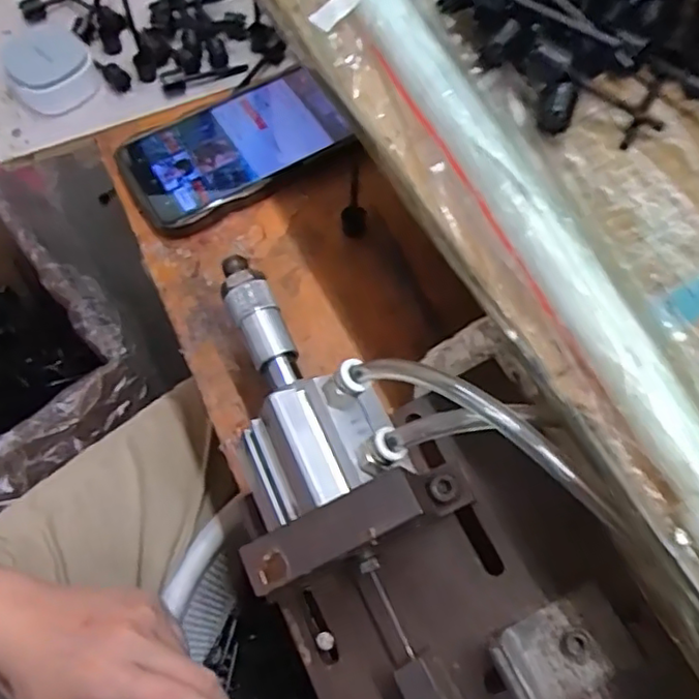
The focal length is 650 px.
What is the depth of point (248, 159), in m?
0.42
